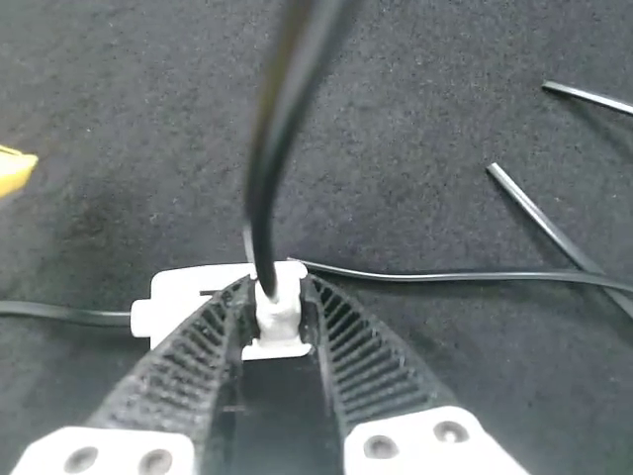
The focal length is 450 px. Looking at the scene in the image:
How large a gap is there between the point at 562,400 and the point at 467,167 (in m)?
0.09

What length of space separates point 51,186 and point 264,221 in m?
0.12

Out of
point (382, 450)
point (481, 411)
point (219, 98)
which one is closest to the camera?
point (382, 450)

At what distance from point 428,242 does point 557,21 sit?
0.12 m

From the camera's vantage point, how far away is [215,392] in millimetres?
86

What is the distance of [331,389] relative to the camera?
0.295 feet

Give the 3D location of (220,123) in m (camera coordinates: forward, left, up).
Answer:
(0.177, 0.036, 0.042)

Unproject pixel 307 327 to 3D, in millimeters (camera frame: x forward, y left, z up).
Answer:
(122, 1, -26)

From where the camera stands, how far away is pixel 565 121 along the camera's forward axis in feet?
0.59

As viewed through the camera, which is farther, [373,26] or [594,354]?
[373,26]

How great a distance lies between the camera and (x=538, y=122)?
0.589ft

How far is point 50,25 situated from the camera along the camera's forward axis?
7.46 inches

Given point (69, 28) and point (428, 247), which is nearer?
point (428, 247)

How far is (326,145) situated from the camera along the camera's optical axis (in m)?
0.17

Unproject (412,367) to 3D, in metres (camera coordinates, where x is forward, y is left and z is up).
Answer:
(0.092, -0.021, -0.028)

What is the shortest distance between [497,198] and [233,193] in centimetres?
9.9

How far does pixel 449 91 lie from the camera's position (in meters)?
0.18

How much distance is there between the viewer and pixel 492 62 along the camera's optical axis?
0.613ft

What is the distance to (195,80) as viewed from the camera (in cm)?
18.3

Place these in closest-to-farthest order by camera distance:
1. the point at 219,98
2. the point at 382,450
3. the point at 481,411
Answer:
1. the point at 382,450
2. the point at 481,411
3. the point at 219,98

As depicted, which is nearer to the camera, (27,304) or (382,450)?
(382,450)

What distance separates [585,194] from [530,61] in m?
0.06
